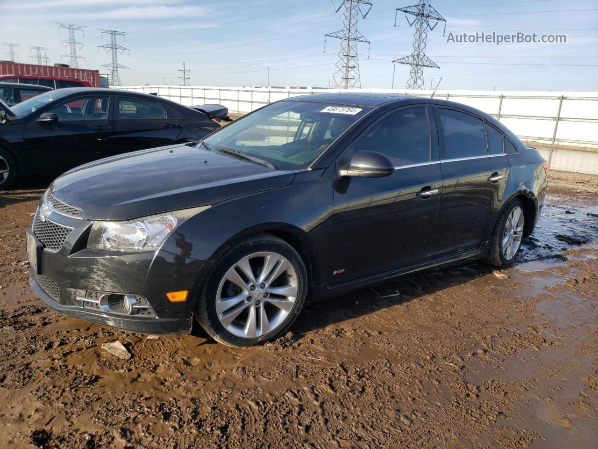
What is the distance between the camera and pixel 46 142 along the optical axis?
6.86 m

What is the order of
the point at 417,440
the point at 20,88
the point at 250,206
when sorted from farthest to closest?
1. the point at 20,88
2. the point at 250,206
3. the point at 417,440

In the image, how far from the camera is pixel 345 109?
12.8ft

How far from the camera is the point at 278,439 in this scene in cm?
229

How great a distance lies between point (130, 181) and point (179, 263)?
2.49ft

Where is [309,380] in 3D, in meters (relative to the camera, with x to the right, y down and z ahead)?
(0.06, 0.92, 2.78)

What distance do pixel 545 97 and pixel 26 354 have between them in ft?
88.7

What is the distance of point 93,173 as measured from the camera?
11.0 ft

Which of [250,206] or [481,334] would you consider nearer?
[250,206]

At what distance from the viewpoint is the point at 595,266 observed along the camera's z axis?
5164 mm

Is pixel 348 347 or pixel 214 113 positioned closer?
pixel 348 347

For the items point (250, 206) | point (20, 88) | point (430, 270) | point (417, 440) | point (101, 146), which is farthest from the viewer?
point (20, 88)

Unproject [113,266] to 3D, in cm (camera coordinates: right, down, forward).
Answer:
(-103, 24, 262)

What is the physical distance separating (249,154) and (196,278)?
1.37m

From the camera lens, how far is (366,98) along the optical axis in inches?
160

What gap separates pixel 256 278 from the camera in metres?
2.98

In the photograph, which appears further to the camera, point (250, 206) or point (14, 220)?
point (14, 220)

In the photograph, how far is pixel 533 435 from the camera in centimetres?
246

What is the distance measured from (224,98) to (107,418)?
39.3 metres

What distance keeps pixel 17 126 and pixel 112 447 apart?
19.9 feet

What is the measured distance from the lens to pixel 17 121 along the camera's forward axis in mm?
6738

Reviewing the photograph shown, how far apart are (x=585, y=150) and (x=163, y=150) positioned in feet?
76.7

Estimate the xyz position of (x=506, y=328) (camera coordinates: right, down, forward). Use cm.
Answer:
(161, 81, 365)
